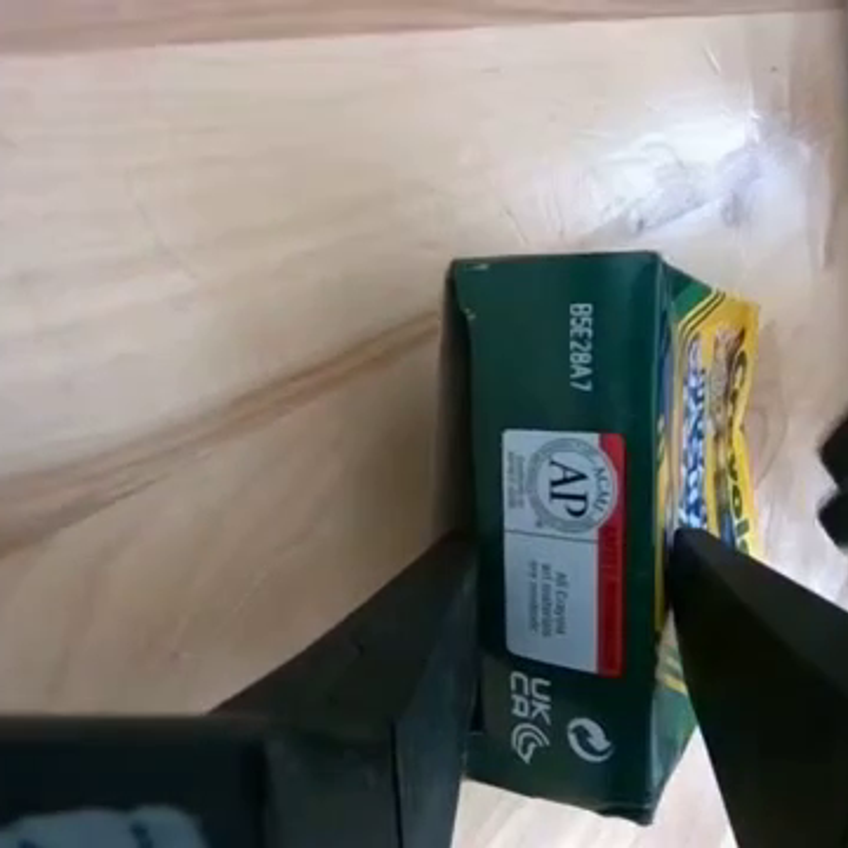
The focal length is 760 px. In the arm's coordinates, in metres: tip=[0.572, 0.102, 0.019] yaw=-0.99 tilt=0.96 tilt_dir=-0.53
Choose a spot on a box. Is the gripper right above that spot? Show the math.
Box: at (606, 345)
Where the gripper would land: (457, 543)
Offset right in the picture ≈ -0.013 m, after correcting for the viewing angle (in raw pixels, the point is right of the landing spot)
Offset up in the picture ≈ 0.028 m
Picture right, in the arm's axes = (cos(yaw), sin(yaw)) = (cos(-0.99), sin(-0.99)) = (0.549, -0.836)
Picture up, in the arm's axes = (-sin(yaw), cos(yaw)) = (0.836, 0.549)
Move = offset right × picture right + offset up × picture up = -0.013 × (0.549, -0.836) + 0.028 × (0.836, 0.549) = (0.016, 0.026) m
New position = tip + move = (0.572, 0.102) + (0.016, 0.026) = (0.588, 0.128) m
Length of the move = √(0.016² + 0.026²) = 0.031 m
Lined up (within 0.02 m)? 0.031 ≥ 0.02, so no
